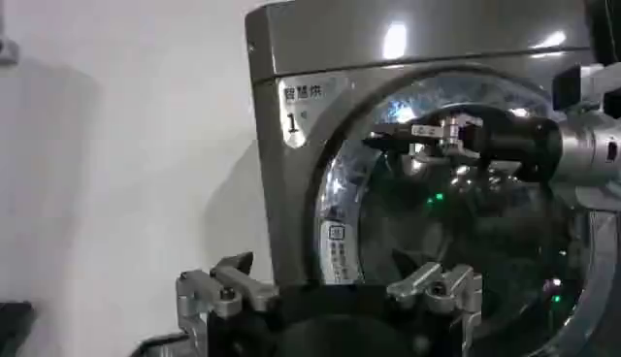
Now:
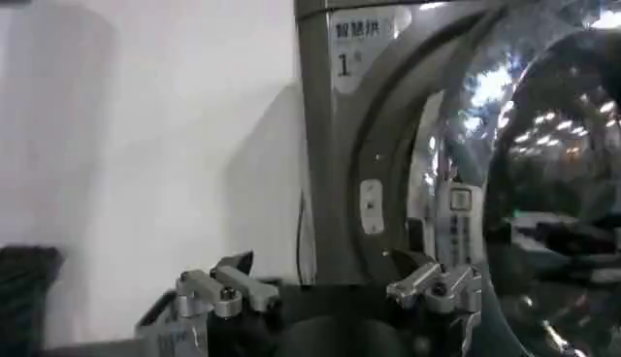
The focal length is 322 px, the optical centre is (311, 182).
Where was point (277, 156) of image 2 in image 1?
[252, 199]
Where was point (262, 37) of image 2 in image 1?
[234, 90]
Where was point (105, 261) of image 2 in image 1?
[81, 313]
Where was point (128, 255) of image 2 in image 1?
[105, 305]
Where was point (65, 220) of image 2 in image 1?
[41, 273]
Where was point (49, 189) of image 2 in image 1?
[26, 242]
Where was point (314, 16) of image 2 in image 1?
[265, 82]
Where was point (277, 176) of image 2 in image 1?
[252, 218]
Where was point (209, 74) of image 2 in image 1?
[185, 125]
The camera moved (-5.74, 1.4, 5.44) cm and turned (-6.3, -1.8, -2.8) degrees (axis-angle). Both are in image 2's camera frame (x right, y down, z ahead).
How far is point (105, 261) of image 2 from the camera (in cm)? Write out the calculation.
Same point in image 1: (81, 313)
Lens distortion: small
Without the rotation = (81, 313) rotated by (6.3, 1.8, 2.8) degrees = (99, 261)
Shift in x = 99 − 105 = -6 px, too small to triangulate
Depth by eye ≈ 103.3 cm
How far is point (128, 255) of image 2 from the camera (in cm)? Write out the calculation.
Same point in image 1: (105, 305)
Lens distortion: small
Without the rotation = (105, 305) rotated by (6.3, 1.8, 2.8) degrees = (121, 255)
Shift in x = 121 − 128 = -7 px, too small to triangulate
Depth by eye ≈ 102.8 cm
